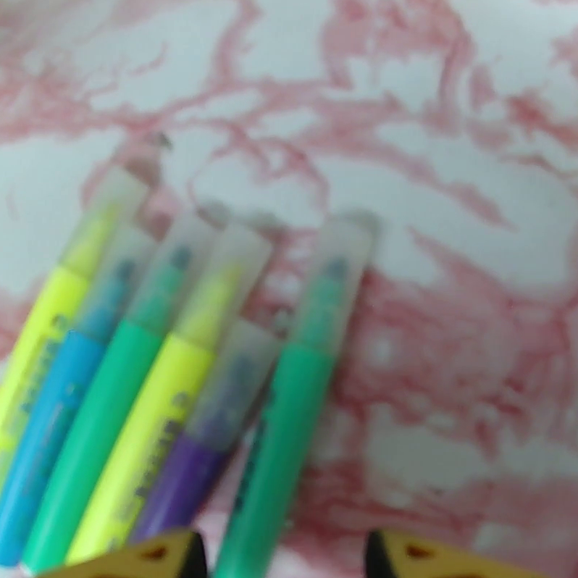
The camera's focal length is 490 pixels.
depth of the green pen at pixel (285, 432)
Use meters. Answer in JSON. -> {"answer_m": 0.125}
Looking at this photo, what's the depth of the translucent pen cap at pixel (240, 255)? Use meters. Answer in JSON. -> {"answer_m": 0.134}
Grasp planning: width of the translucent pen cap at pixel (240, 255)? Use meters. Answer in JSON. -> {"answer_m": 0.014}
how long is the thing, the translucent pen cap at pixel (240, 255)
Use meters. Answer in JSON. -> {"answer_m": 0.036}
